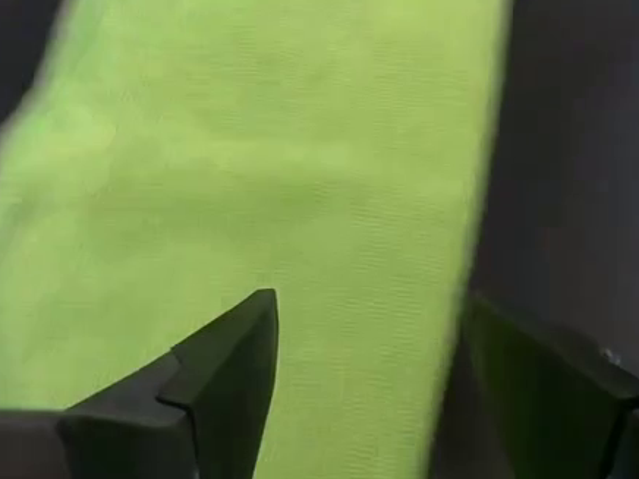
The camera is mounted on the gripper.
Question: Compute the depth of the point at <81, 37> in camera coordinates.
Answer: I'd say 17.4 centimeters.

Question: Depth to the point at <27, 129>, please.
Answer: Approximately 16.4 centimeters.

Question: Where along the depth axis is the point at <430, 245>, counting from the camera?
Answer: 16.5 centimeters, roughly.

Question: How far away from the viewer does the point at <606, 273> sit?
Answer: It's roughly 16.5 centimeters from the lens.

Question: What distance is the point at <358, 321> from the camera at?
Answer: Looks like 15.8 centimeters.

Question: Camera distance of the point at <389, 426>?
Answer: It's roughly 15.2 centimeters from the lens.

